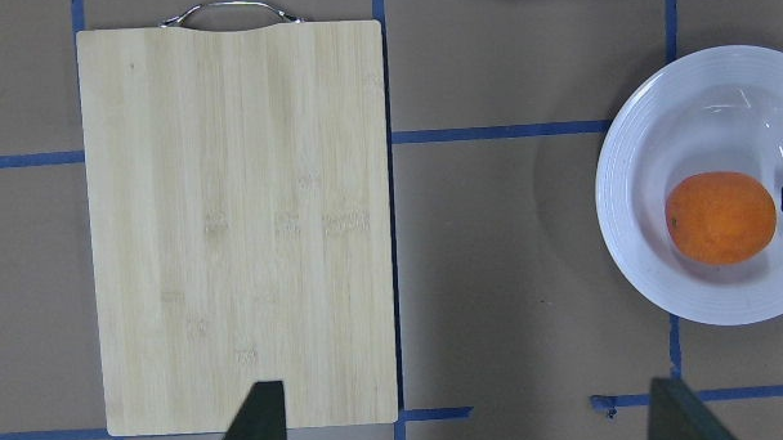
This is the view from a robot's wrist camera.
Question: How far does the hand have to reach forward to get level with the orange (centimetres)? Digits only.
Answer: 28.8

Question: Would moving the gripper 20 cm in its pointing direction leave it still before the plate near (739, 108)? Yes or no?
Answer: Yes

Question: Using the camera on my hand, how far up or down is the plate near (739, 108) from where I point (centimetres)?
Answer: 7.9 up

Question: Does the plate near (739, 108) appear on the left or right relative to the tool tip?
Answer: right

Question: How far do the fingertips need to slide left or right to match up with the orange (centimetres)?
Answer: 21.1 right

